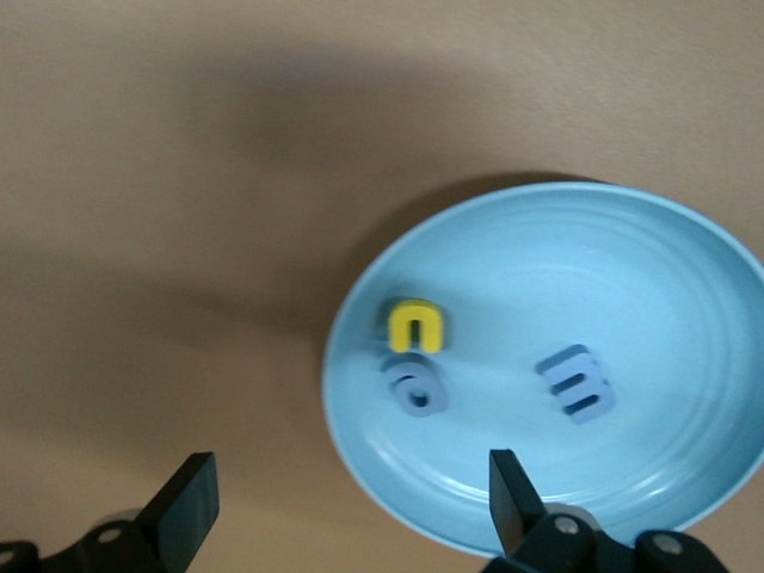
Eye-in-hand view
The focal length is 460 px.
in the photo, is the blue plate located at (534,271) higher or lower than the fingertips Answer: higher
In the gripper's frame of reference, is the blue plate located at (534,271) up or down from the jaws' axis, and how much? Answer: up: 0.062 m
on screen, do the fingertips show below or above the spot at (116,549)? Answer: above
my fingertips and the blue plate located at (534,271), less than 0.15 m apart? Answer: yes
